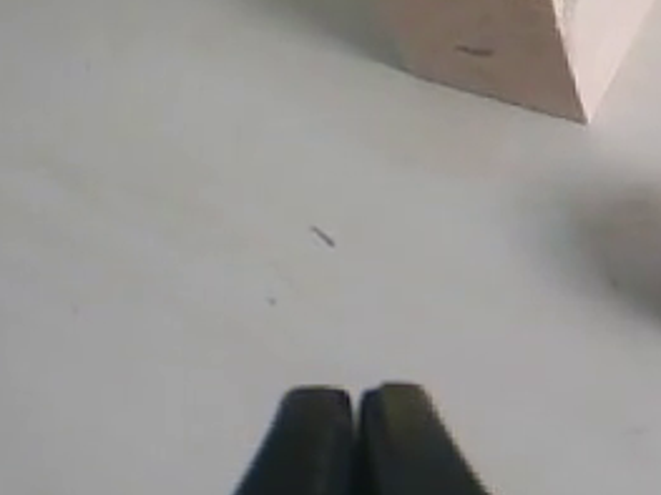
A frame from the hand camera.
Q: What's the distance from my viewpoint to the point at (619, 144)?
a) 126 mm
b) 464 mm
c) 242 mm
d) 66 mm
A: b) 464 mm
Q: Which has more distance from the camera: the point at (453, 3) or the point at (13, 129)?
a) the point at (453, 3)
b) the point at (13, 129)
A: b) the point at (13, 129)
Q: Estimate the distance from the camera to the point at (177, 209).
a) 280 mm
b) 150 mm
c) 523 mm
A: c) 523 mm
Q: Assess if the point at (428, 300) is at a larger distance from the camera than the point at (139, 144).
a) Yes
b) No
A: b) No
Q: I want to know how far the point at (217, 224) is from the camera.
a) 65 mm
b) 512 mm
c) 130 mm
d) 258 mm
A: b) 512 mm
